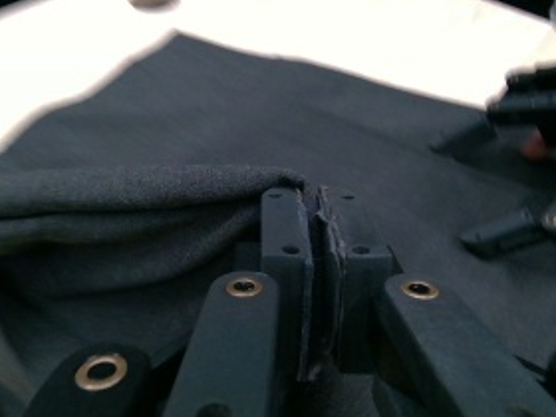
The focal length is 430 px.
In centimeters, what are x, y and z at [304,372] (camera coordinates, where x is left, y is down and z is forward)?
(-0.5, 3.3, 8.8)

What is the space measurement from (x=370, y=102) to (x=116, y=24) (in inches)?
9.96

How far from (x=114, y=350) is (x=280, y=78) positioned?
12.71 inches

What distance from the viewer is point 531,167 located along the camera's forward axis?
29.7 centimetres

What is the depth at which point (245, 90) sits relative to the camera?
0.346 m

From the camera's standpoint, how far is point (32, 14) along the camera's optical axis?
0.409 m

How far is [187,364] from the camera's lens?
0.183 ft

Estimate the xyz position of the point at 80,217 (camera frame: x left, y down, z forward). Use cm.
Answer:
(8.0, 0.4, 17.2)

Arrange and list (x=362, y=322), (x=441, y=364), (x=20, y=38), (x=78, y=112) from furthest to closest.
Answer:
1. (x=20, y=38)
2. (x=78, y=112)
3. (x=362, y=322)
4. (x=441, y=364)

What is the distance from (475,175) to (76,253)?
0.250 metres

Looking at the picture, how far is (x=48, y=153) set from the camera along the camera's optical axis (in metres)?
0.292

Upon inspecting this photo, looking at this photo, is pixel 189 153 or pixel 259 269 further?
pixel 189 153

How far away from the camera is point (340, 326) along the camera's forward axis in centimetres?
8.4

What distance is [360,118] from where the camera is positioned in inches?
12.84

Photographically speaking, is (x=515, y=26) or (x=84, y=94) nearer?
(x=84, y=94)

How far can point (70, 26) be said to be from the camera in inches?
15.71

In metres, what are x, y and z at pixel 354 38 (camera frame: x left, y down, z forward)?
(-0.072, -0.159, 0.402)

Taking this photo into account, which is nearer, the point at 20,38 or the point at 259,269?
the point at 259,269

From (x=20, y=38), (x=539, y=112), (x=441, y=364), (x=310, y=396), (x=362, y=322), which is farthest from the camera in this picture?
(x=20, y=38)

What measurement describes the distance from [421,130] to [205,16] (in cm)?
24.1

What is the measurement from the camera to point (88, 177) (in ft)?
0.548

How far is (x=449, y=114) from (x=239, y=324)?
0.316 m

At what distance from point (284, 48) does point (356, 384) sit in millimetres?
293
